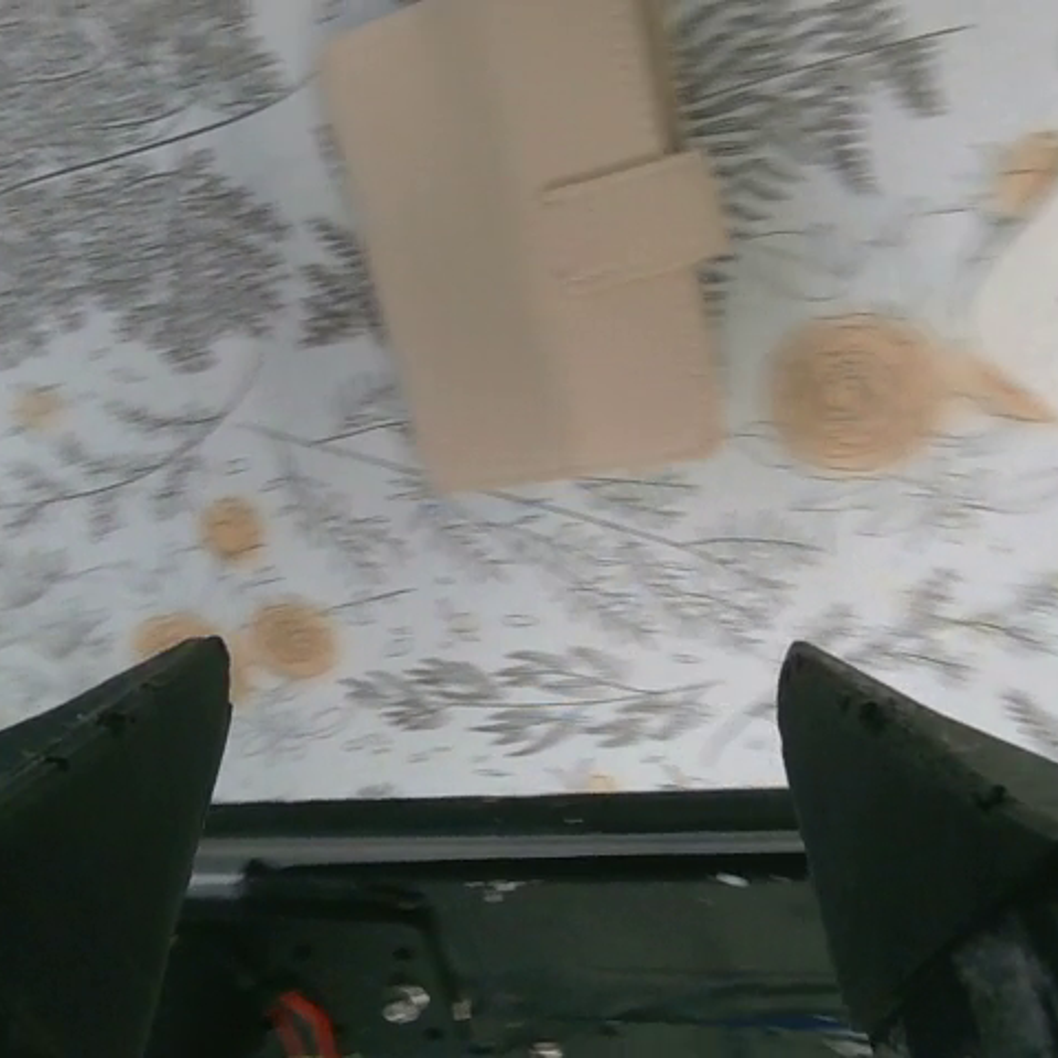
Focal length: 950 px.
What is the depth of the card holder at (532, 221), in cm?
21.5
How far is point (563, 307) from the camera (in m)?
0.21
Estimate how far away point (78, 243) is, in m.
0.25
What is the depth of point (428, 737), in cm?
29.6
